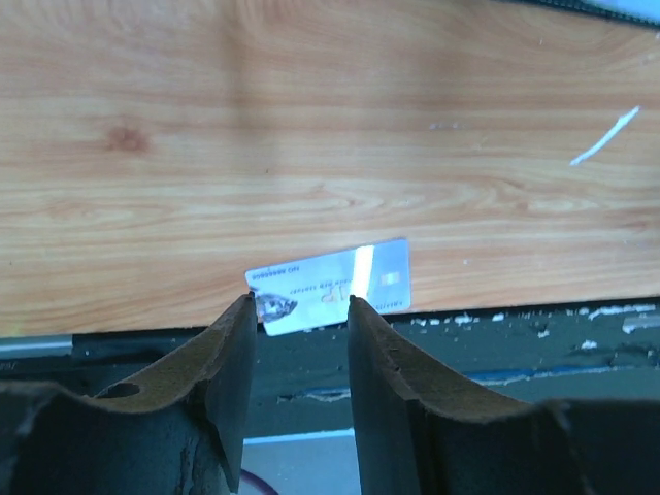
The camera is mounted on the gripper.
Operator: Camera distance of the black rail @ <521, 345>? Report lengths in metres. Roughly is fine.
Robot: Approximately 0.31 m.
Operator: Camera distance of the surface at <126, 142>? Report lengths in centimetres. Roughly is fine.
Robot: Approximately 18 cm.
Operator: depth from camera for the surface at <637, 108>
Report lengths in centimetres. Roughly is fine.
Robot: Approximately 20 cm.
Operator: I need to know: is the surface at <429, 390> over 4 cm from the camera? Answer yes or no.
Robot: Yes.
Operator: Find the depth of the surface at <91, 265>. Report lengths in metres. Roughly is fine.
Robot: Approximately 0.21 m.
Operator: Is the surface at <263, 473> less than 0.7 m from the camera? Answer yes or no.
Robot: Yes.
